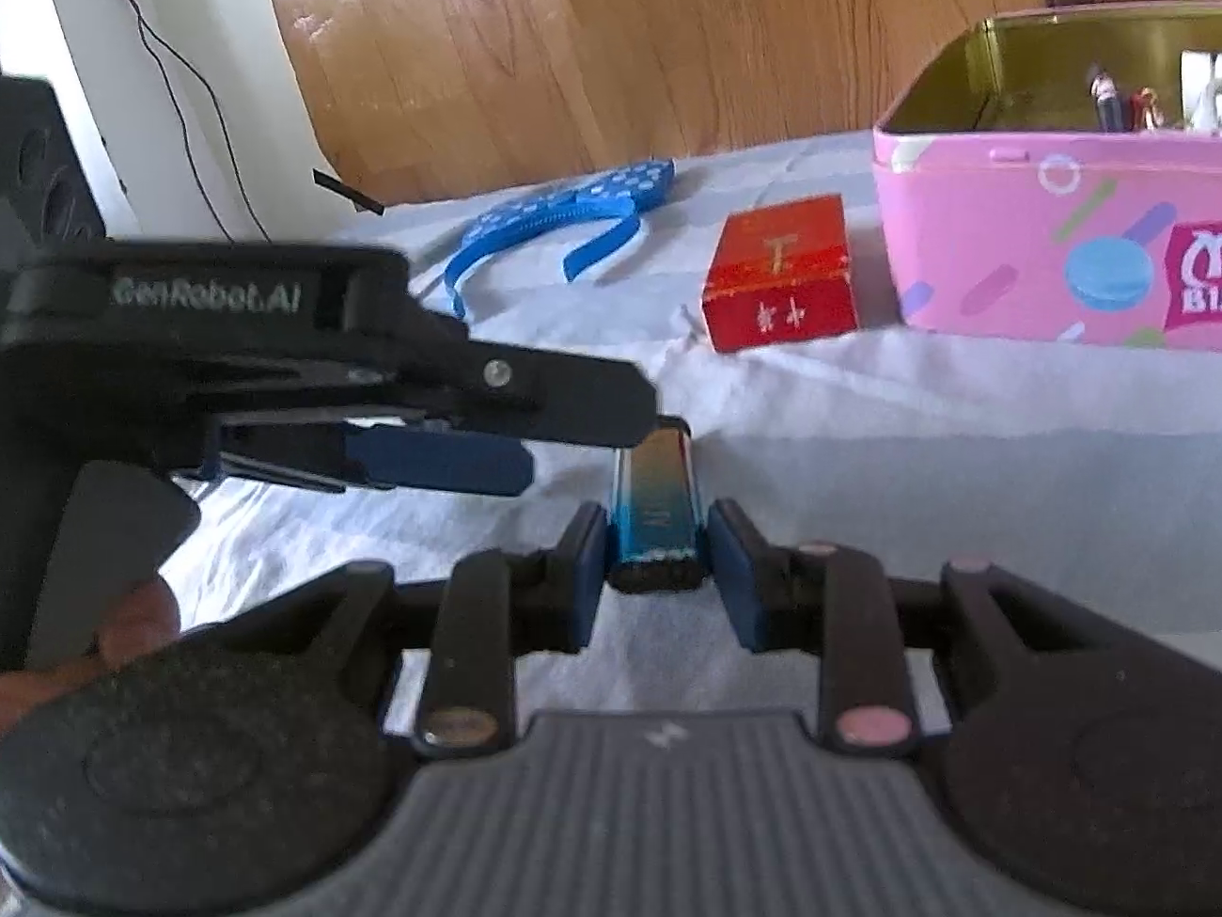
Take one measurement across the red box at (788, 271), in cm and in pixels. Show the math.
True size ≈ 5.5 cm
Opposite edges: (705, 284), (850, 262)
Size in the image = √((850 - 705)² + (284 - 262)²) = 147 px
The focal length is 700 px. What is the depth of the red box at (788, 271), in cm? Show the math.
Distance = focal length · true size / size in the image = 700 · 5.5 / 147 = 26.2 cm
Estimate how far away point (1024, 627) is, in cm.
7.4
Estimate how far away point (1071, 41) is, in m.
0.38
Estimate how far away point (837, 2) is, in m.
0.45
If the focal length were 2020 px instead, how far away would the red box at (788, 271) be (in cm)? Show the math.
Distance = focal length · true size / size in the image = 2020 · 5.5 / 147 = 75.6 cm
